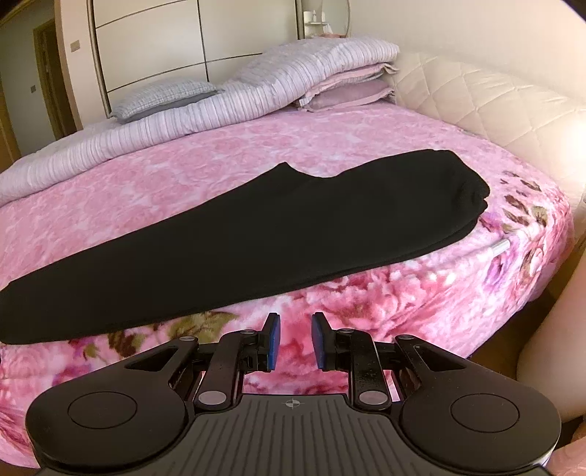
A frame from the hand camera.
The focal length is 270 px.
Q: How far off is pixel (306, 339) from whoever took this picture? [inches] Format: JSON
A: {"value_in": 10.3}
Q: How much more distant from the viewpoint is pixel (184, 62) than pixel (516, 214)? [inches] Format: JSON
A: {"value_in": 48.3}
Q: Determine the distance from pixel (306, 339) to pixel (184, 62). [inches] Format: JSON
A: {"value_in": 87.0}
Q: I'd like to know how much farther pixel (340, 22) is than pixel (68, 308) from where the camera is. [inches] Format: JSON
A: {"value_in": 38.9}
Q: Which one is more in the foreground, pixel (111, 86) or pixel (219, 303)? Format: JSON
A: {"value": "pixel (219, 303)"}
Q: Distance, pixel (68, 308) to pixel (340, 22)? [inches] Format: JSON
A: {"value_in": 76.5}
